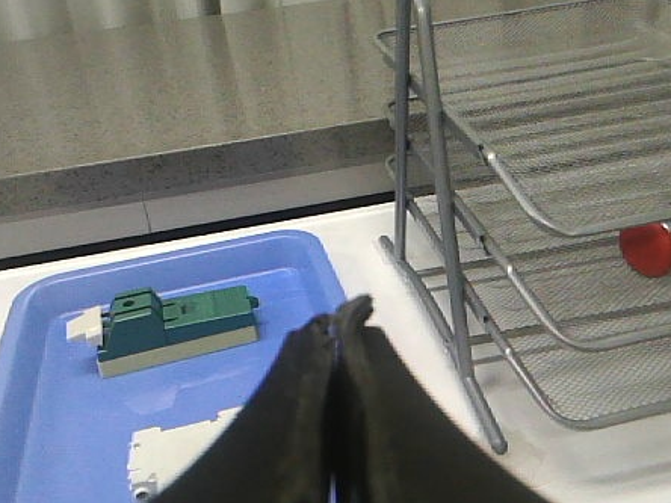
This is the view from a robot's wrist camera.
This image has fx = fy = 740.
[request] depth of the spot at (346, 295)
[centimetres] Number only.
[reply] 63.9
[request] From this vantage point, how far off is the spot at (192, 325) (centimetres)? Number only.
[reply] 56.3
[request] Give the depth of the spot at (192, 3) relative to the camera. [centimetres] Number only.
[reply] 119.8
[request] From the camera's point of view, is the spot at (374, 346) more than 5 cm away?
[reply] Yes.
